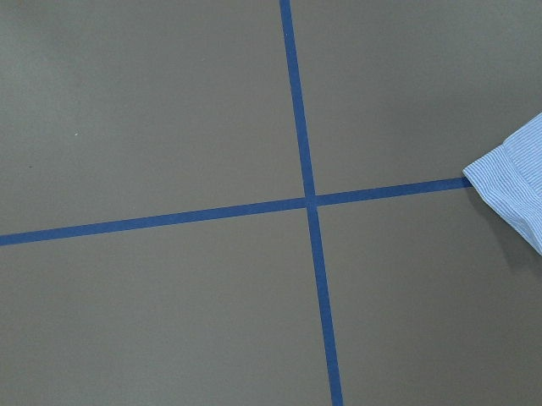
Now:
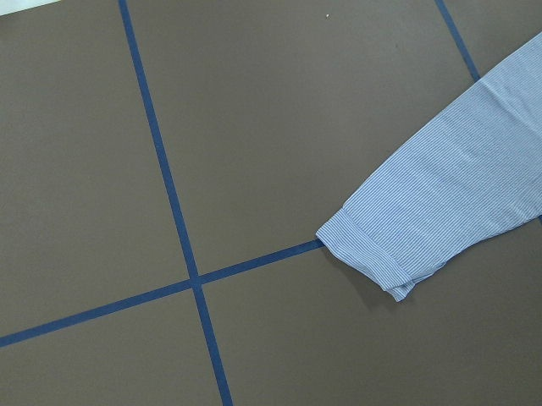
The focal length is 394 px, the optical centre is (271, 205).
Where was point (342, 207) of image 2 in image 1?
[502, 144]
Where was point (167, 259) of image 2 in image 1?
[282, 170]
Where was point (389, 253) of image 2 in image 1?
out of view
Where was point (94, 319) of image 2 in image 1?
[194, 222]
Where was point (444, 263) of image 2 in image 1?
out of view
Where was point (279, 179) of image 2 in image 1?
[429, 97]
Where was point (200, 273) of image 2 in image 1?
[317, 193]
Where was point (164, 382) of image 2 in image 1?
[263, 304]
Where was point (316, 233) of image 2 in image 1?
[463, 170]
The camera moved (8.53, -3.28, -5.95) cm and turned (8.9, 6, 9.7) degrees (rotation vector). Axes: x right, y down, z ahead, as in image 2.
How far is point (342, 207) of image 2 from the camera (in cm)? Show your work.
Match in image 1: (502, 144)
Lens distortion: small
With the camera's turn undone = (502, 144) rotated by (-8.9, -6, -9.7) degrees = (439, 175)
Disparity in x = 439 - 342 = 97 px
Pixels from centre = 439 - 271 = 168 px
Depth = (focal length × move right - pixels from centre × move ahead) / disparity = (394 × 8.53 - 168 × (-5.95)) / 97 = (3360.82 - (-999.6)) / 97 = 4360.42 / 97 = 45.0 cm
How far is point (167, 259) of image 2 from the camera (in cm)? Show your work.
Match in image 1: (282, 170)
Lens distortion: small
With the camera's turn undone = (282, 170) rotated by (-8.9, -6, -9.7) degrees = (240, 233)
Disparity in x = 240 - 167 = 73 px
Pixels from centre = 240 - 271 = -31 px
Depth = (focal length × move right - pixels from centre × move ahead) / disparity = (394 × 8.53 - (-31) × (-5.95)) / 73 = (3360.82 - 184.45) / 73 = 3176.37 / 73 = 43.5 cm
